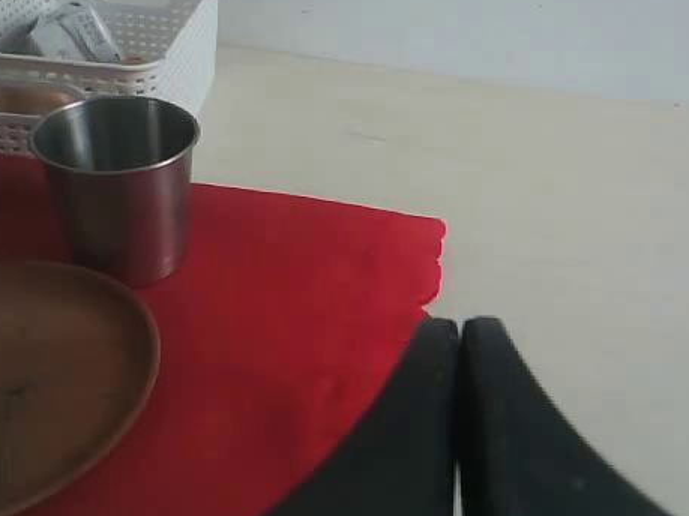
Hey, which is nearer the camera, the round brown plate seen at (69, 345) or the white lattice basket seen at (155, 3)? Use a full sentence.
Of the two, the round brown plate seen at (69, 345) and the white lattice basket seen at (155, 3), the one nearest the camera is the round brown plate.

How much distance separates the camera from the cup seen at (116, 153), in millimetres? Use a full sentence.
The cup seen at (116, 153) appears at a camera distance of 409 millimetres.

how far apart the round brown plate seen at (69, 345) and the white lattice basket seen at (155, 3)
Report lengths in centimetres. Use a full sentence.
From the round brown plate seen at (69, 345) to the white lattice basket seen at (155, 3) it is 35.4 centimetres.

